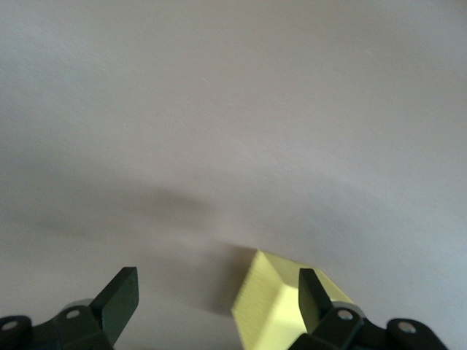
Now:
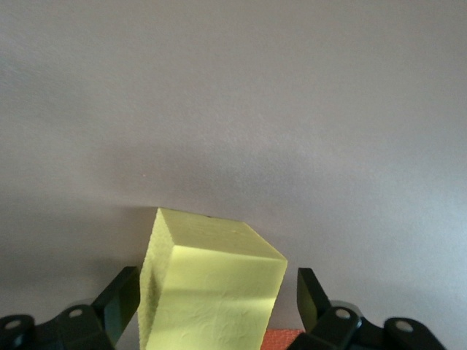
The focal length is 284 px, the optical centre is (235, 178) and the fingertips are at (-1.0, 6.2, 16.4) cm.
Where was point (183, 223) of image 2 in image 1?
[280, 267]
